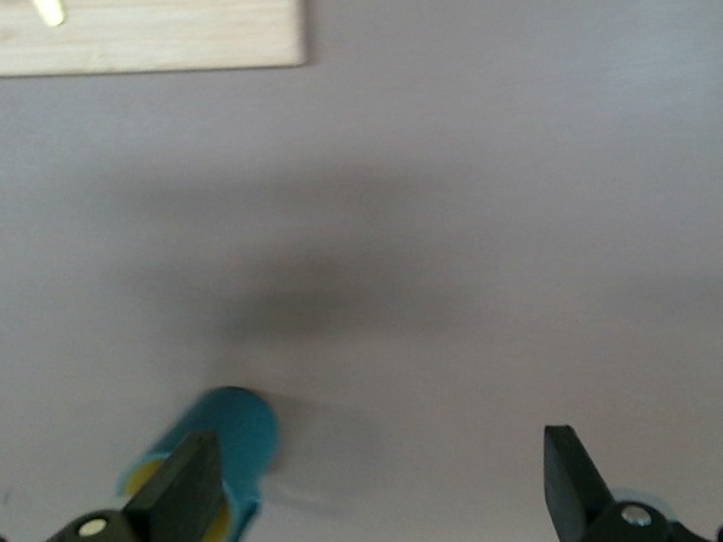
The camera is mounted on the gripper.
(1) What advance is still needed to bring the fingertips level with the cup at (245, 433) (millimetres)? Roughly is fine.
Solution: 216 mm
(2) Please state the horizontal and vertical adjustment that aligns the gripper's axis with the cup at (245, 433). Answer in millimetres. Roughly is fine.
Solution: left by 110 mm / down by 105 mm
